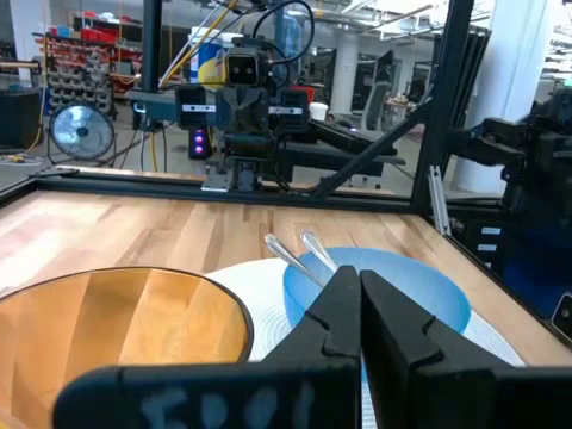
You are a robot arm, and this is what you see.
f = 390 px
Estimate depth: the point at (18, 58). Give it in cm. around 406.1 cm
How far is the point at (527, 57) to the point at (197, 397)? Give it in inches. around 182.1 in
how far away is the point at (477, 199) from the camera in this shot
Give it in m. around 0.956 m
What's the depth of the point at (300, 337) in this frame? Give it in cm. around 6.7 cm
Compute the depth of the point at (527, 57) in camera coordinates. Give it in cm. around 363.0 cm
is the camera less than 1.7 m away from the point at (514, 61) no
